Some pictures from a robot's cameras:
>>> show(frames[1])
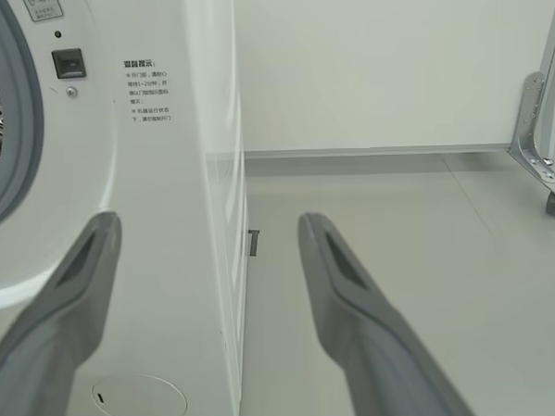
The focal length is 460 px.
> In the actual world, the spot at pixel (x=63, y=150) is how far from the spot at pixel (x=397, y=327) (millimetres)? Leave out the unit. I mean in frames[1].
345
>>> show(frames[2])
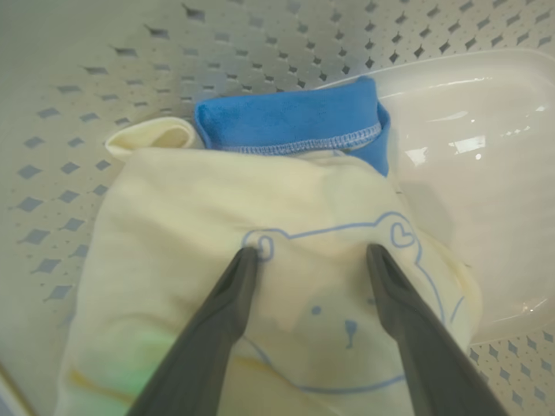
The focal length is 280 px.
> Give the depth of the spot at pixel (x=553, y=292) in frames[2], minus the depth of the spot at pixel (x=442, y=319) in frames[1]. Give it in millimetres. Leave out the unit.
-628
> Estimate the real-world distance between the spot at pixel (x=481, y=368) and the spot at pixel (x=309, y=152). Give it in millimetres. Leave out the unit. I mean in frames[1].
581
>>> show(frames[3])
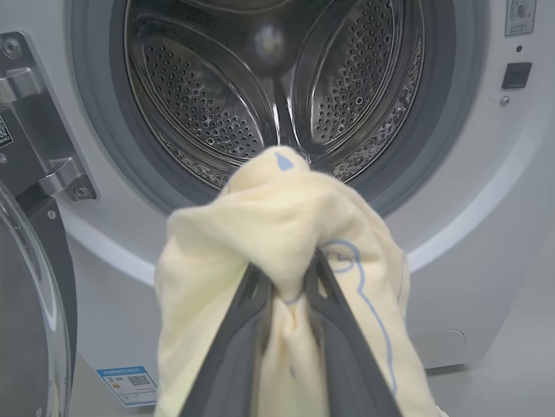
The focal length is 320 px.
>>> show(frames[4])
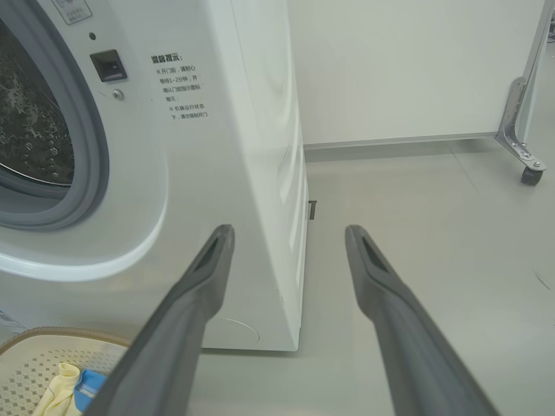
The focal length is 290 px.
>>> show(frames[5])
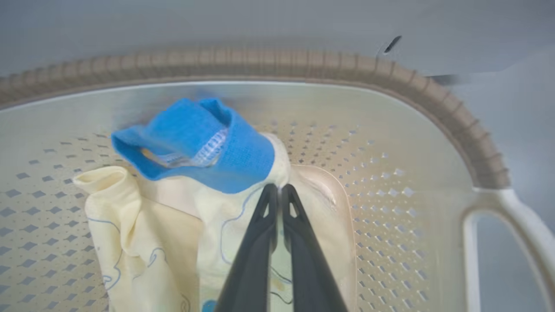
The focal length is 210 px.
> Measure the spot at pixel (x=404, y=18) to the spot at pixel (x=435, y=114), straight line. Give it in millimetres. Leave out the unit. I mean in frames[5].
127
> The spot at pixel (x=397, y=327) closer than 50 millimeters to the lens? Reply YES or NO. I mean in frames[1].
NO.
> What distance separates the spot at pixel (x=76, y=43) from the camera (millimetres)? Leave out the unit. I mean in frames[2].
107
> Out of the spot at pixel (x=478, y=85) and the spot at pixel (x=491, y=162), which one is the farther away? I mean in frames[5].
spot at pixel (x=478, y=85)
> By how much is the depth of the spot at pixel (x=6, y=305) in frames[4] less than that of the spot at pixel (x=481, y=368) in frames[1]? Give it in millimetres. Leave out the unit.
220
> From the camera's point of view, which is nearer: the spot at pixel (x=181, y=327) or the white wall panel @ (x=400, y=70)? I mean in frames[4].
spot at pixel (x=181, y=327)
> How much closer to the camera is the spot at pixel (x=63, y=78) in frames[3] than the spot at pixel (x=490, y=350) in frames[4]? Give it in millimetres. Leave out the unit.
188
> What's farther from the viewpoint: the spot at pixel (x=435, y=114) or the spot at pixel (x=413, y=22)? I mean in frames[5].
spot at pixel (x=413, y=22)
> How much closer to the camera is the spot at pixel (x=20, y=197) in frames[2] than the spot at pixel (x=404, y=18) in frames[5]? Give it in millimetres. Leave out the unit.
29
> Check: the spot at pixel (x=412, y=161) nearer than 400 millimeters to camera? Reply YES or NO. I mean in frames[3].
YES.
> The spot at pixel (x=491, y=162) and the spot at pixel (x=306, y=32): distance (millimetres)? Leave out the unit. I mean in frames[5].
149
